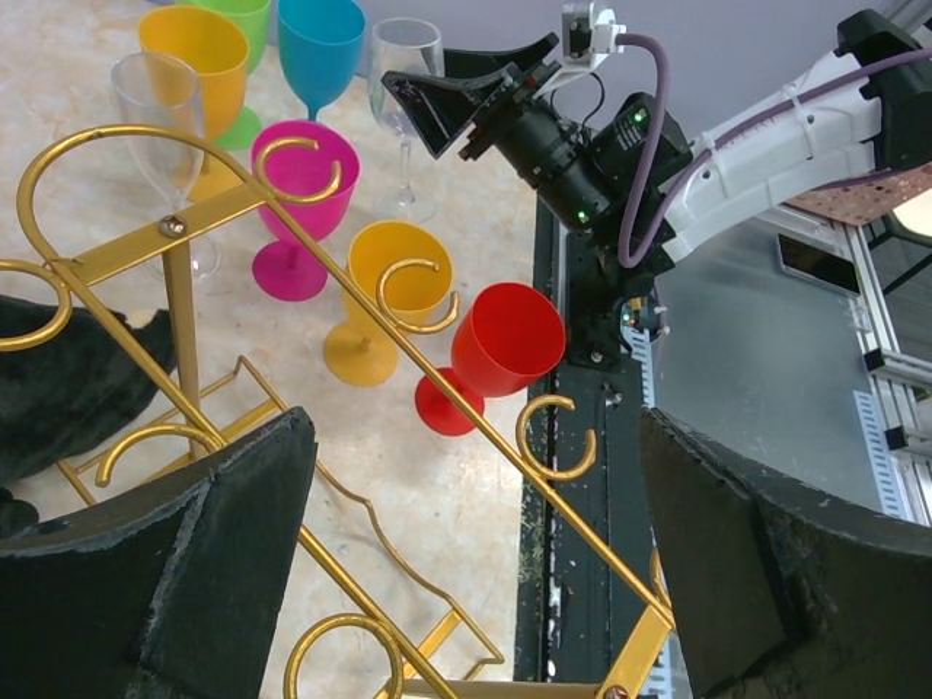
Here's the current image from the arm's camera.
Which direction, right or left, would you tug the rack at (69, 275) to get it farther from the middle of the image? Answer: Left
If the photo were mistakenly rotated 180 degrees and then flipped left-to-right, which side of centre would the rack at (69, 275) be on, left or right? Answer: Left
